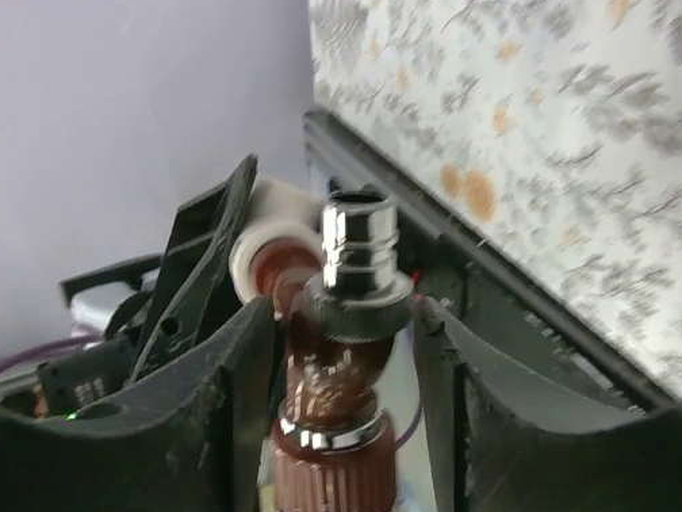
The camera is separated from the surface at (650, 375) by 30 cm.
The estimated depth of the surface at (135, 340) from the camera is 34 cm.
Along the camera's viewing axis, the surface at (194, 225) is 26 cm out.
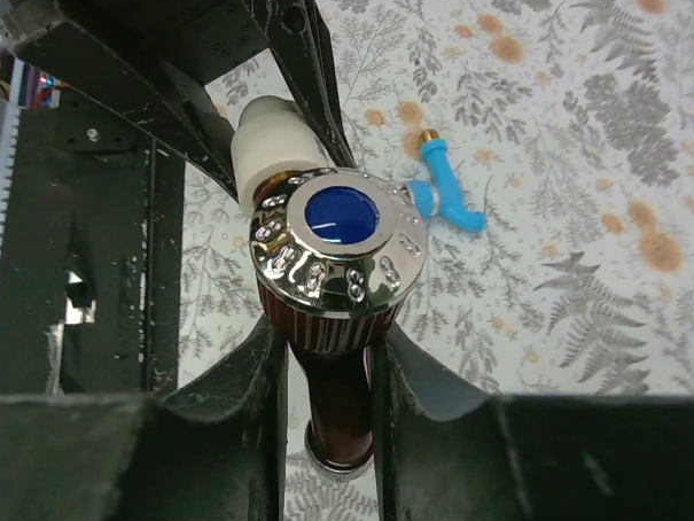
The camera is separated from the surface at (90, 51) by 13 cm.
The estimated depth of the surface at (662, 173) from the camera is 49 cm.
Along the camera's viewing axis, the surface at (233, 329) is 37 cm out.
